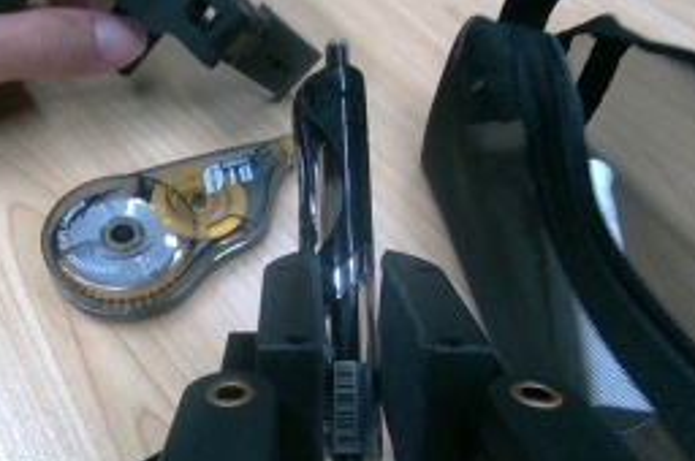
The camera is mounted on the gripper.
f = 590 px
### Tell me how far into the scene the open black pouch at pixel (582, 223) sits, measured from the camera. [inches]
Close to 4.5in.

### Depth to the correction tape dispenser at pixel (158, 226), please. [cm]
Estimated at 18.5cm.

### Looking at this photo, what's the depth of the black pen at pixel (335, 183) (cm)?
It's about 11.7cm away.

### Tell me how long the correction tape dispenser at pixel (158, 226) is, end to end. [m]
0.071m, roughly.

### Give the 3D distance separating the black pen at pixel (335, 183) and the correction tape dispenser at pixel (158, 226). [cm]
That's roughly 8.5cm.

